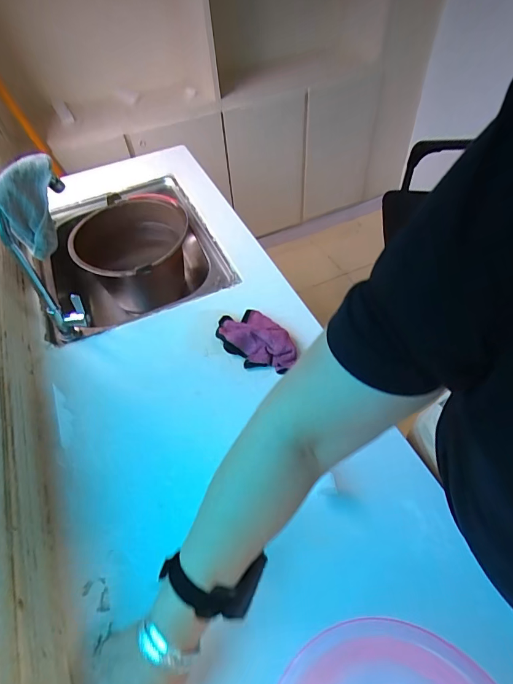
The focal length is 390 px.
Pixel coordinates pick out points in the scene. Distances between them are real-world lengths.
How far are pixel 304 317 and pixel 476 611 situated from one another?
49.1 cm

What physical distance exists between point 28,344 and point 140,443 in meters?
0.331

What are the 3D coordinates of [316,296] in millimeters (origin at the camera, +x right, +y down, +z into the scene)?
(283, -218, 1843)

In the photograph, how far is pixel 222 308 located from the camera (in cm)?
76.9

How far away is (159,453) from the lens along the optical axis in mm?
586

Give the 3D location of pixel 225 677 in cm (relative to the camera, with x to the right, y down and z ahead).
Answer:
(-3.4, 36.7, 42.4)

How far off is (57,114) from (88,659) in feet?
6.243

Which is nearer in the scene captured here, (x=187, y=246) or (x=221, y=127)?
(x=187, y=246)

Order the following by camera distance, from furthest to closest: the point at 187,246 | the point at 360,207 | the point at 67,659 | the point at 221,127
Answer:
the point at 360,207 → the point at 221,127 → the point at 187,246 → the point at 67,659

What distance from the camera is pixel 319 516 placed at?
19.95 inches

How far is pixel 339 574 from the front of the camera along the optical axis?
0.481 meters

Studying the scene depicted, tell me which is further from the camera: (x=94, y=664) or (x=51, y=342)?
(x=51, y=342)

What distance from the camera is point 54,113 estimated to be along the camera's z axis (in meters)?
1.647

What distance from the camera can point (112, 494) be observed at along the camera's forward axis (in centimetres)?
55.6

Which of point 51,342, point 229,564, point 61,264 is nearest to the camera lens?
point 229,564

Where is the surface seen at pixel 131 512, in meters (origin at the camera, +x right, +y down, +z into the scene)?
(-0.173, 0.235, 0.534)

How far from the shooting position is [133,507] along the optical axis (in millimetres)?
539

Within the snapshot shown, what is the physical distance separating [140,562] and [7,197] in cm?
54.6

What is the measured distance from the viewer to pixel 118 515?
0.535 meters

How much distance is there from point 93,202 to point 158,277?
26.1cm

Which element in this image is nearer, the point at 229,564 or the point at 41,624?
the point at 229,564

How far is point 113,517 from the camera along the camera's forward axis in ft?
1.753

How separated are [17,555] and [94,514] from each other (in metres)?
0.109
